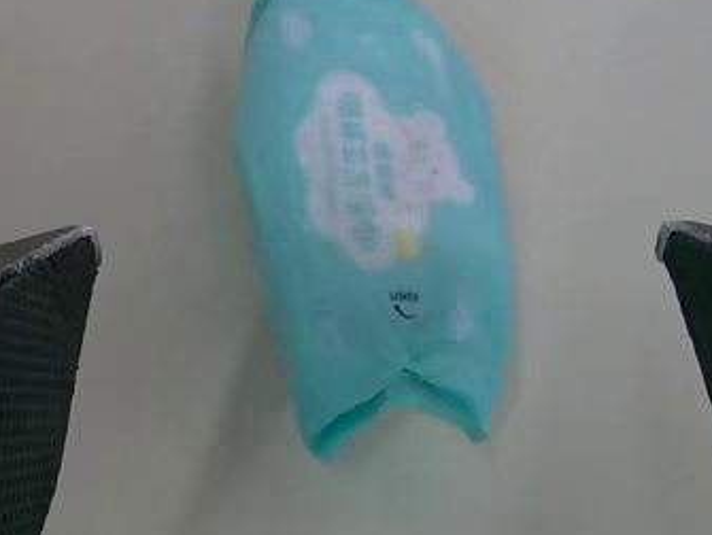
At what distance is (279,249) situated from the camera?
142 mm

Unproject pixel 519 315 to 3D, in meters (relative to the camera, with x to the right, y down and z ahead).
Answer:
(0.032, 0.009, 0.167)

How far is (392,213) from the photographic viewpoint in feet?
0.494

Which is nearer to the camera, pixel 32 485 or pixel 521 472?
pixel 32 485

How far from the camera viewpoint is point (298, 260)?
0.459 ft

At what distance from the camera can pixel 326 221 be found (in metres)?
0.145

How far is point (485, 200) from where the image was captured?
168 millimetres

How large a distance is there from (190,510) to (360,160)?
0.068 meters

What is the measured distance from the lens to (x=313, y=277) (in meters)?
0.141

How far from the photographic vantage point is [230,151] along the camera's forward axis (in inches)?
6.75

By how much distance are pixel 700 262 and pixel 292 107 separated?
3.21 inches

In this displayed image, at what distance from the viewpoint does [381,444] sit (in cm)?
14.8

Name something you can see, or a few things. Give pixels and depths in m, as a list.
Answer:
- teal wipes packet (373,196): 0.150 m

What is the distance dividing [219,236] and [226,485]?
0.048m

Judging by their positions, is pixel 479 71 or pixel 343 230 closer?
pixel 343 230

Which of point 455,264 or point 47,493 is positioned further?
point 455,264

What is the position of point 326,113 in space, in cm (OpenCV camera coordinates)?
(-0.6, -2.9, 15.5)
